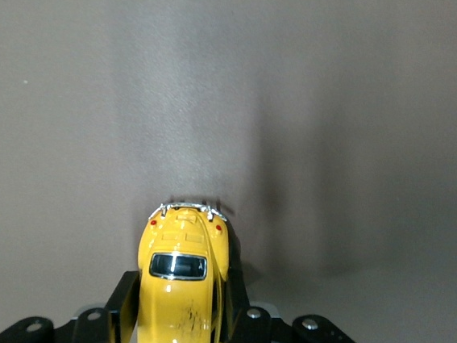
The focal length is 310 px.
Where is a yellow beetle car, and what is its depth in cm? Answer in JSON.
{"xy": [184, 249], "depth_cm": 14.1}
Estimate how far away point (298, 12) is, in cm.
14.3
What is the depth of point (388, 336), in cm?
15.7
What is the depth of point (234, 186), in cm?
15.9
